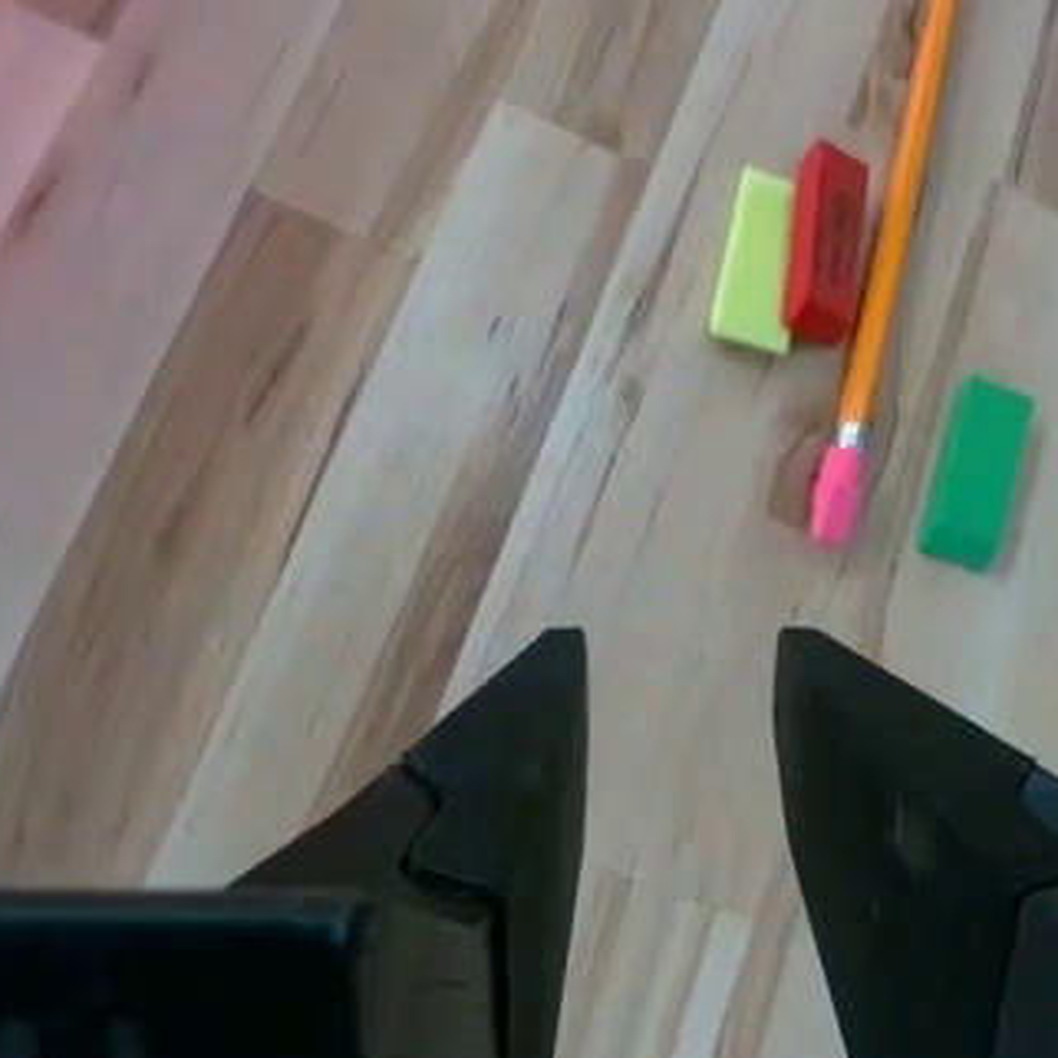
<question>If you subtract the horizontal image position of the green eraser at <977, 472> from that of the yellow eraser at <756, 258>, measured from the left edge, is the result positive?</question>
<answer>no</answer>
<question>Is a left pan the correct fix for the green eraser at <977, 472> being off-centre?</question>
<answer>no</answer>
